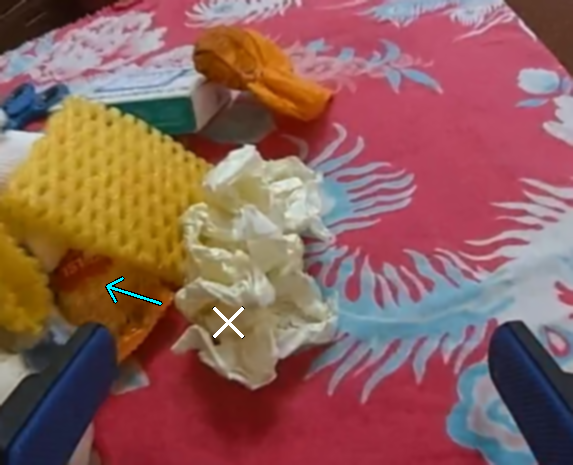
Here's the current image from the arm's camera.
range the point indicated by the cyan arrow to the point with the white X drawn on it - 5.6 cm.
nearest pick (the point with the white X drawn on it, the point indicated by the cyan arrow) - The point with the white X drawn on it.
